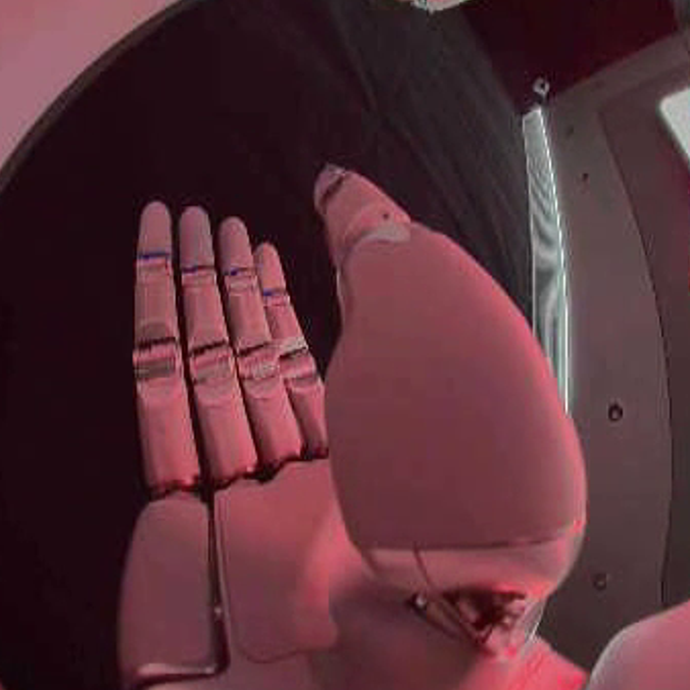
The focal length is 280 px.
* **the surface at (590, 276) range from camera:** 1.388 metres.
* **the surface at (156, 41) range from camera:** 0.140 metres.
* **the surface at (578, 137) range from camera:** 1.547 metres.
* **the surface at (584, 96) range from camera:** 1.478 metres.
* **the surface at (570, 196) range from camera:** 1.593 metres.
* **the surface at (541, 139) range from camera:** 1.861 metres.
